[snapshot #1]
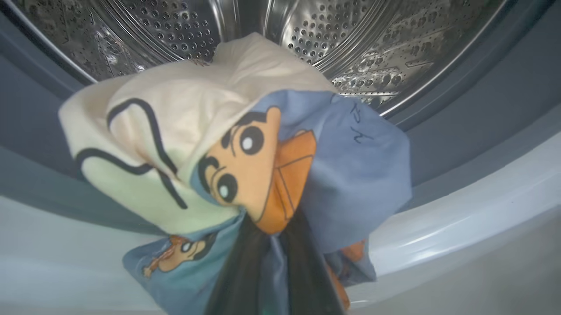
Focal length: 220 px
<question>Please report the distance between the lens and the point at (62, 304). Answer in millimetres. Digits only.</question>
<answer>158</answer>
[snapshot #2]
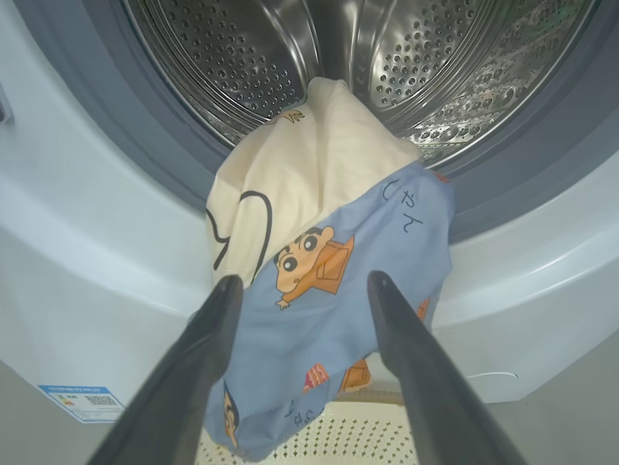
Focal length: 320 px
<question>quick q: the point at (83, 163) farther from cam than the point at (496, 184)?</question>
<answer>nope</answer>
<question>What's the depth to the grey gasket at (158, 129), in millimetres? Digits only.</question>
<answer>168</answer>
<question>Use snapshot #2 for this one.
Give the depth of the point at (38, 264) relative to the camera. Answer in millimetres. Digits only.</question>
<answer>178</answer>
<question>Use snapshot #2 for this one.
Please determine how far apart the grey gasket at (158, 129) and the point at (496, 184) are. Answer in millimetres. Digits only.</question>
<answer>209</answer>
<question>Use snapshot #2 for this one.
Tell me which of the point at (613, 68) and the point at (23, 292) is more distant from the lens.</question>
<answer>point at (23, 292)</answer>
